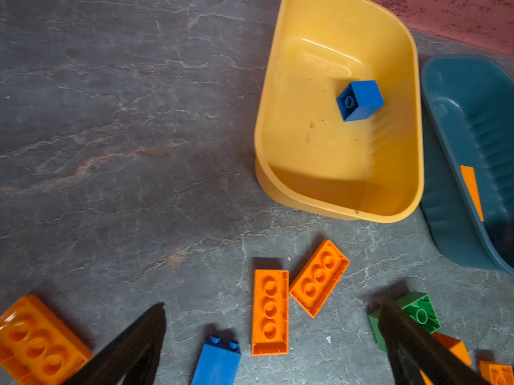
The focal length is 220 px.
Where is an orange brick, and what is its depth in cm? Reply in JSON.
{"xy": [270, 324], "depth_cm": 19.1}
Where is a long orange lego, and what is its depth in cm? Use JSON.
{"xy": [312, 286], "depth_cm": 21.2}
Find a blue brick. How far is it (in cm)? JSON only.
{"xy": [220, 355], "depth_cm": 17.5}
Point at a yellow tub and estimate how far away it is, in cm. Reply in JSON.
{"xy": [336, 169], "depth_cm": 25.9}
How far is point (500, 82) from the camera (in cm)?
29.0
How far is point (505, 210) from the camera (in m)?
0.302
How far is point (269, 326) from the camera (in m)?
0.194
